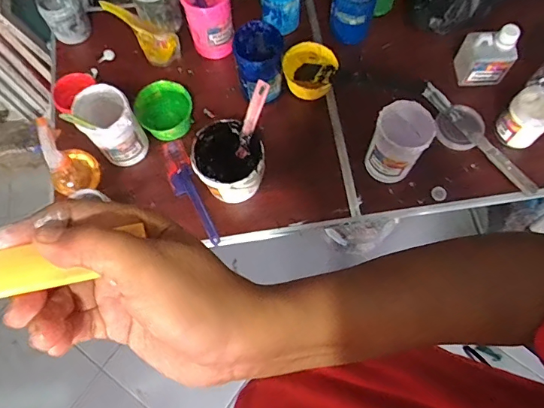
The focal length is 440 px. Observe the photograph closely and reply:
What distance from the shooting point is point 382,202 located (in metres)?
0.861

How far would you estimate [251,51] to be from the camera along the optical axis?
0.865 metres

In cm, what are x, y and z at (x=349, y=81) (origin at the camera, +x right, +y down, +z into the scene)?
(15.3, -24.3, 86.9)

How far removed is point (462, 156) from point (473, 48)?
0.234m

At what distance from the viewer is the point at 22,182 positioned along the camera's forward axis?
5.300 feet

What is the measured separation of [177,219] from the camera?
856 mm

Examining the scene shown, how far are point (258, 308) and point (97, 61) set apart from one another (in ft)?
3.081

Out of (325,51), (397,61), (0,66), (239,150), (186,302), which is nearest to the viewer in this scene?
(186,302)

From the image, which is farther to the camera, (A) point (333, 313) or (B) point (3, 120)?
(B) point (3, 120)

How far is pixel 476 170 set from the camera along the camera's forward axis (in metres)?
0.854

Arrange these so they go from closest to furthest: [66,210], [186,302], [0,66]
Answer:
[186,302] → [66,210] → [0,66]

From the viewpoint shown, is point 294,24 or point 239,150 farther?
point 294,24

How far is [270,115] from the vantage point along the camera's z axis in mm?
949

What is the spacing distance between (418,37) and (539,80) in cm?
27.4

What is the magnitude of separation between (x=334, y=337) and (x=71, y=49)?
3.213 ft

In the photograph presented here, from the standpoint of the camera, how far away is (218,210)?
892mm

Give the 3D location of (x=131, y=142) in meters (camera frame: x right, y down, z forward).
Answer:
(-0.266, -0.117, 0.837)

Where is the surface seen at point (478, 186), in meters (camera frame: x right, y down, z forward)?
(0.405, -0.034, 0.857)

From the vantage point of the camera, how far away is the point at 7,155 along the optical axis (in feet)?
5.225

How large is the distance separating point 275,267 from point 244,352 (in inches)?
52.46

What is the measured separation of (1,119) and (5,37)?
468 millimetres

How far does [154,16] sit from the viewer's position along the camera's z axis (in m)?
0.940
